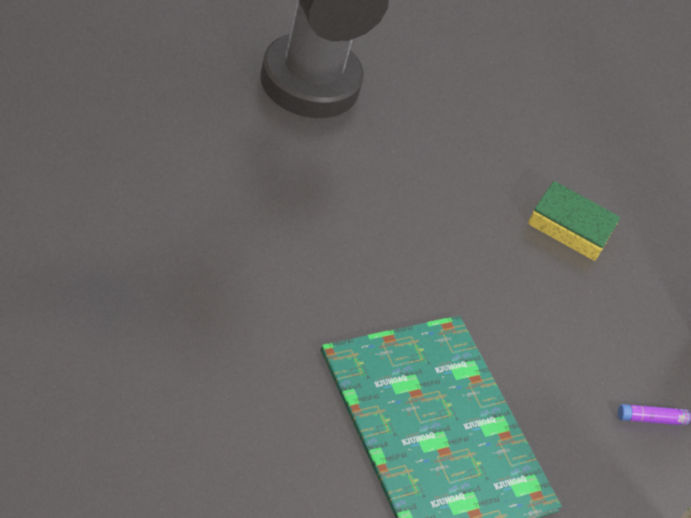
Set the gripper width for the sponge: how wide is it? Looks like 0.09 meters.
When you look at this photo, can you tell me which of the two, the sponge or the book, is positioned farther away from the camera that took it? It's the sponge.
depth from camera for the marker The marker sits about 1.29 meters away.
